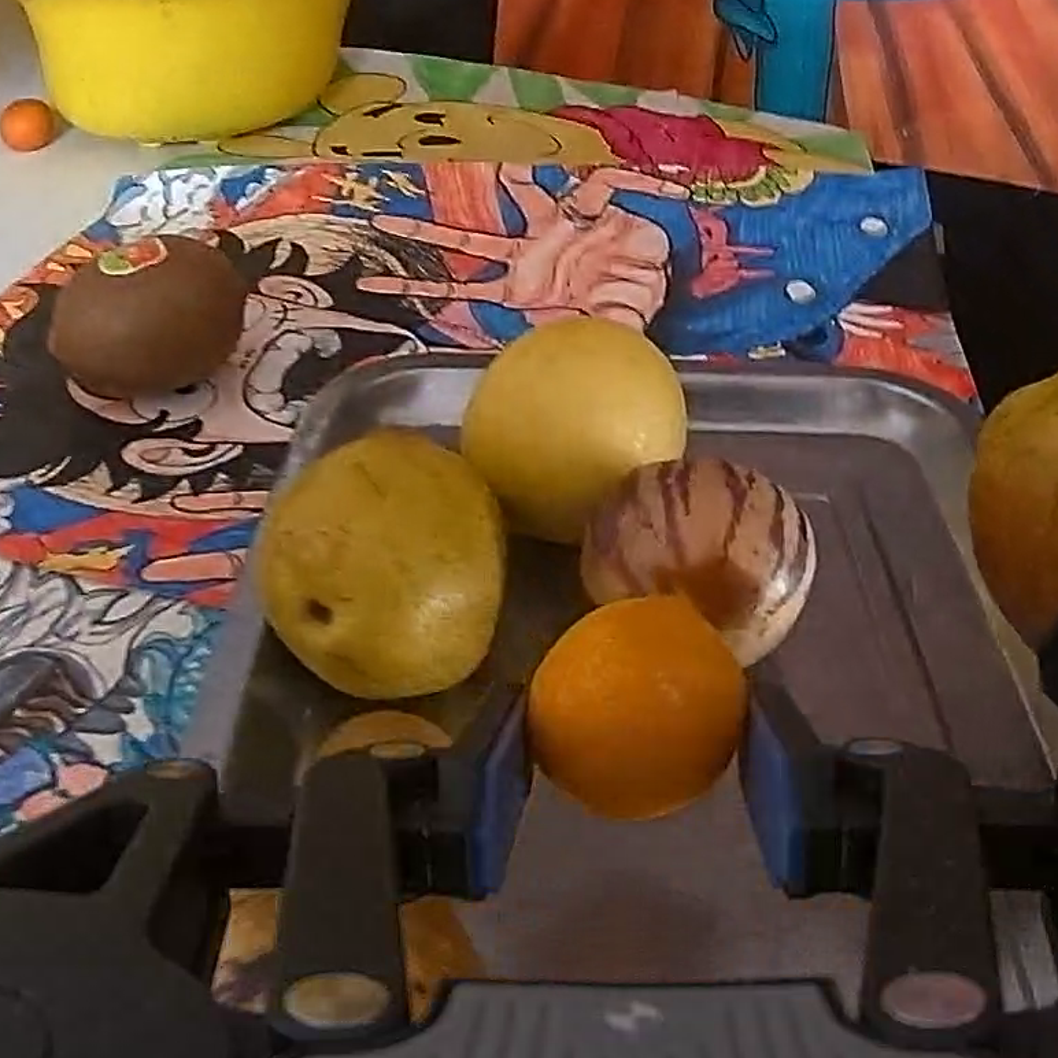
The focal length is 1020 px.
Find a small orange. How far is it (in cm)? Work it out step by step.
Pixel: (637, 705)
Endpoints: (559, 788), (716, 631)
Size in pixels = sqrt((716 - 559)^2 + (788 - 631)^2) = 222 px
Physical size ≈ 3.2 cm
Depth = focal length * physical size / size in pixels = 1020 * 3.2 / 222 = 14.7 cm
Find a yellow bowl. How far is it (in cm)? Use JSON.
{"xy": [173, 60], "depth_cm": 44.9}
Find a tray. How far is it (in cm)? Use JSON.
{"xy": [888, 648], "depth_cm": 24.4}
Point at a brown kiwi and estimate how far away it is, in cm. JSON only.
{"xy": [150, 315], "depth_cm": 27.9}
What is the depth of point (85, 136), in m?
0.506
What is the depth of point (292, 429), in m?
0.303
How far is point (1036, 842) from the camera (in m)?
0.091
